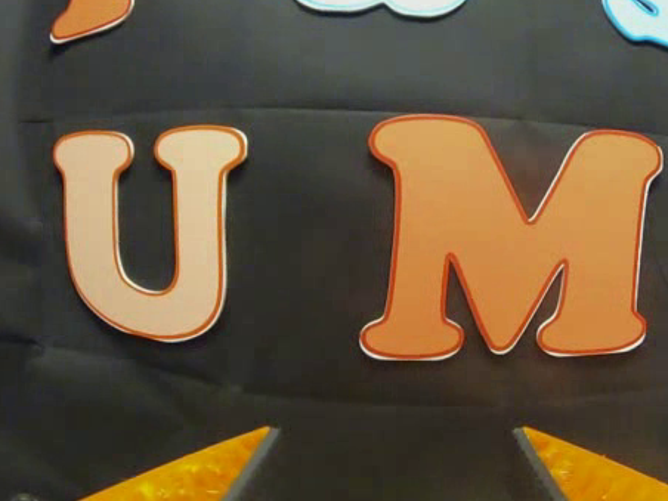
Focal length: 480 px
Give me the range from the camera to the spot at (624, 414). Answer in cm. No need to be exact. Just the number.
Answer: 49
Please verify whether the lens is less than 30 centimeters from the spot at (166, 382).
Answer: No.
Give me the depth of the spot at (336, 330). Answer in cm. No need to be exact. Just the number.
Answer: 54
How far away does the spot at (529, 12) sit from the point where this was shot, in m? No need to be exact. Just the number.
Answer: 0.47
